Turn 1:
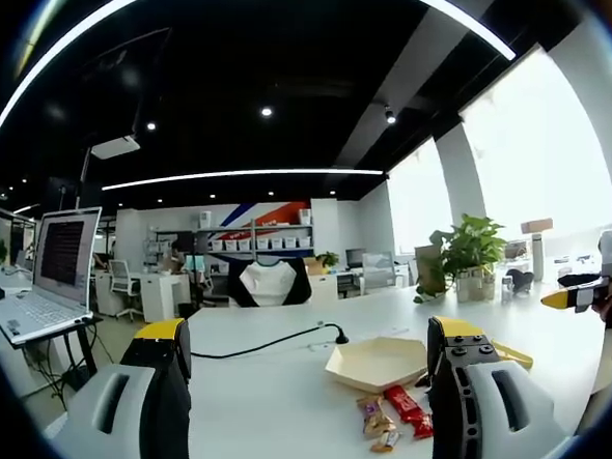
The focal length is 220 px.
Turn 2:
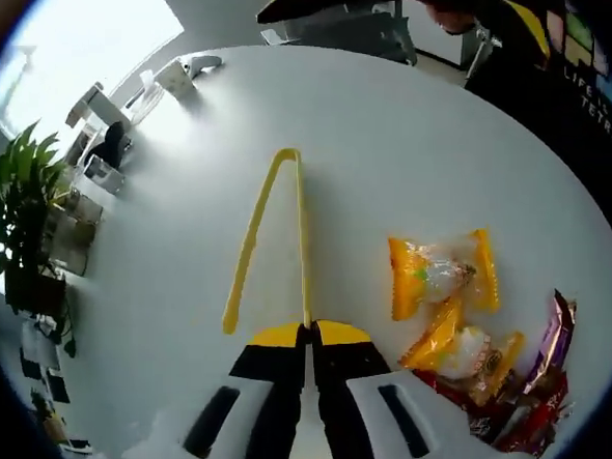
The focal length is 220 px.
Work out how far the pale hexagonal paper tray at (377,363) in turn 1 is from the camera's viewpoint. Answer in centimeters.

approx. 37.7 cm

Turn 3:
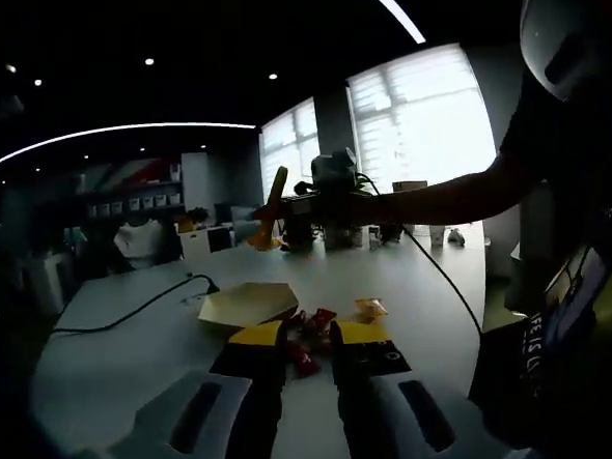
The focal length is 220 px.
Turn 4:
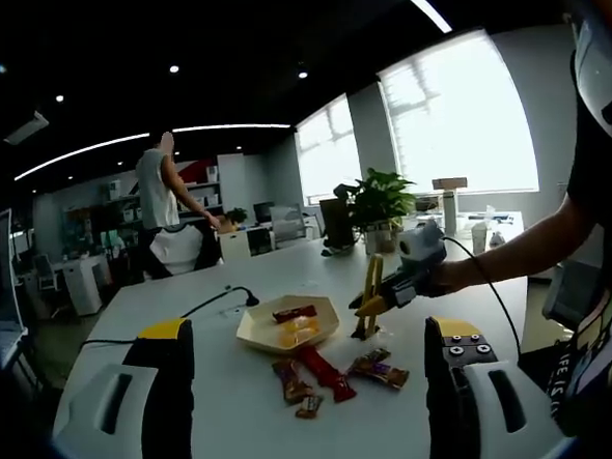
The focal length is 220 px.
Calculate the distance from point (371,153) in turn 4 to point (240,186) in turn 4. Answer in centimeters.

approx. 336.6 cm

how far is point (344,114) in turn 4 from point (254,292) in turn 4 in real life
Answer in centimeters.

approx. 324.8 cm

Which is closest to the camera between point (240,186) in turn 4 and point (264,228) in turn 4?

point (264,228) in turn 4

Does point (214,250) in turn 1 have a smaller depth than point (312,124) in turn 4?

no

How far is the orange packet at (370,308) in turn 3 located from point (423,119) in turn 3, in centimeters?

approx. 239.6 cm

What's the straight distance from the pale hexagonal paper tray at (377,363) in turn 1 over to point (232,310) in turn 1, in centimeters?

approx. 79.9 cm

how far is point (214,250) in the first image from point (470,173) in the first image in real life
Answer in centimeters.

approx. 522.4 cm

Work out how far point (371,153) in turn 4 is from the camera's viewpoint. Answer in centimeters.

approx. 274.8 cm

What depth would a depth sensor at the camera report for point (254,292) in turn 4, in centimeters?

approx. 65.1 cm

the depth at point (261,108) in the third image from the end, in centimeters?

approx. 23.6 cm

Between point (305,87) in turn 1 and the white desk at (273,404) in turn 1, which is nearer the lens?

the white desk at (273,404) in turn 1

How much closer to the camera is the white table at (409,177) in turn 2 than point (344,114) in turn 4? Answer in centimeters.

293.2 cm

